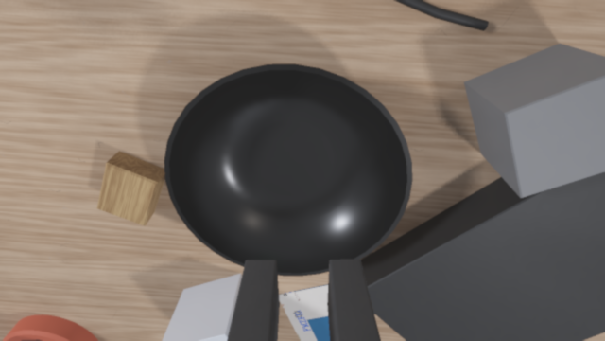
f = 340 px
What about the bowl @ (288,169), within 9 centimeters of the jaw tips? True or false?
False.

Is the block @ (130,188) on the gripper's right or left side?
left

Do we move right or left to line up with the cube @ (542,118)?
right

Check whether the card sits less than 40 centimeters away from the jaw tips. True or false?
True.

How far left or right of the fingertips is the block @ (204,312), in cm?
8.0 to the left

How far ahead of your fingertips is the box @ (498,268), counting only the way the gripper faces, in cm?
9.4

